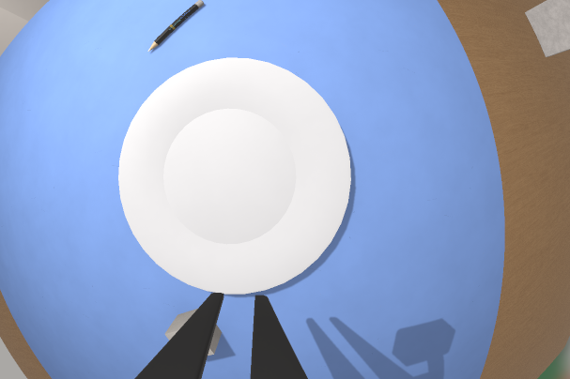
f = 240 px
(1) Is the pencil less than 610 millimeters away from the gripper tips or not?
Solution: Yes
(2) sideways and vertical correction to aim the gripper at the plate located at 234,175 in mm? No need to be exact.
Solution: 16 to the left; 57 up
(3) How far away is point 27,219 from the hand's fingertips in mm? No need to be exact. Digits only.
Solution: 423
(4) Would the hand remain short of the plate following a 70 millimeters forward move along its axis?
Solution: Yes
(5) For this frame, decide whether the end effector is aligned with point 261,174 to within 20 millimeters.
Solution: No
(6) Still short of point 162,174 after the jaws advance 250 millimeters straight ahead?
Solution: No
(7) With depth held fixed, what translation aligns the gripper with point 162,174 in mm? No need to be exact.
Solution: 94 to the left; 60 up
(8) How far forward is point 261,174, measured from the fingertips along where the gripper points in mm? No need to be exact. Digits only.
Solution: 125
